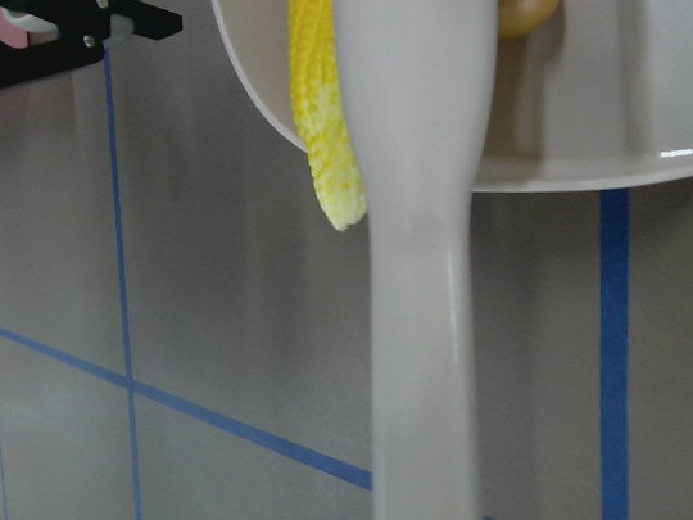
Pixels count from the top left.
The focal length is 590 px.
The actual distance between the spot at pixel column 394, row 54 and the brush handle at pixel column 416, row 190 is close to 30 mm.
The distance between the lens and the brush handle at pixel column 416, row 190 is 126 mm.
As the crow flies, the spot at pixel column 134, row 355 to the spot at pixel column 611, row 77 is 419 mm.
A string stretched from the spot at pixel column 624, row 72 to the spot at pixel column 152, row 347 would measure 390 mm.
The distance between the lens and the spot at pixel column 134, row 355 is 494 mm.
